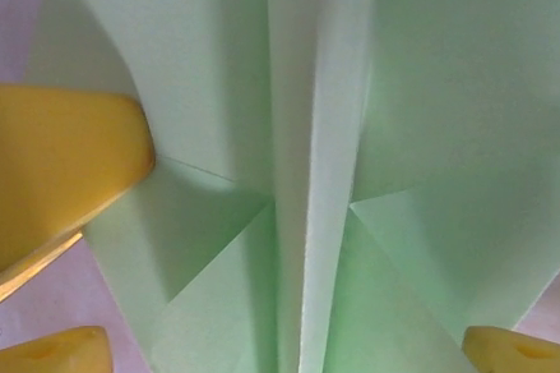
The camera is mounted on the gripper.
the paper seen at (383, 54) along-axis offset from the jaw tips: 2 centimetres.
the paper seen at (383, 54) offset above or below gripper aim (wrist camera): Up 5 centimetres.
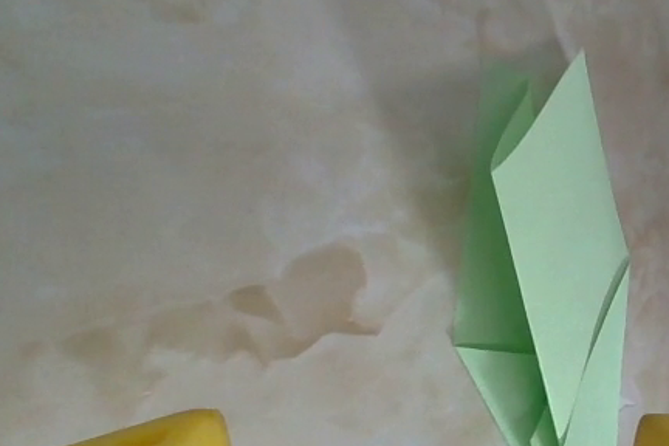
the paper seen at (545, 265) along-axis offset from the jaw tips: 10 centimetres.
